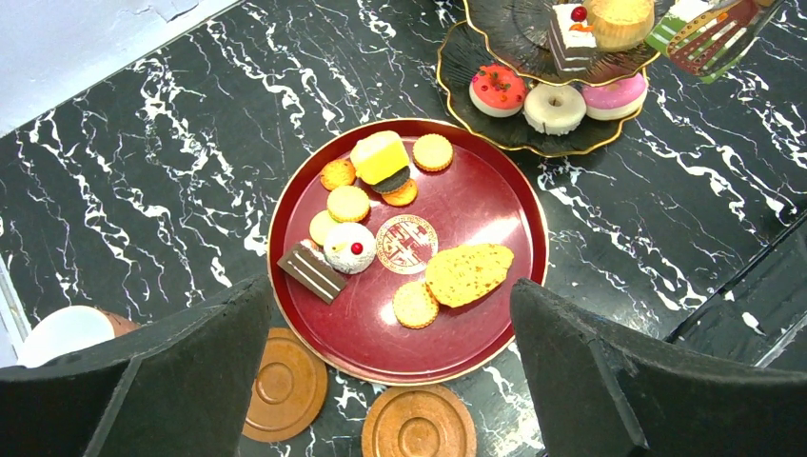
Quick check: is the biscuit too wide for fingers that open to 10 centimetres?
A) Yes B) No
B
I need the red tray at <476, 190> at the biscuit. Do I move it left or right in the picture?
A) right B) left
B
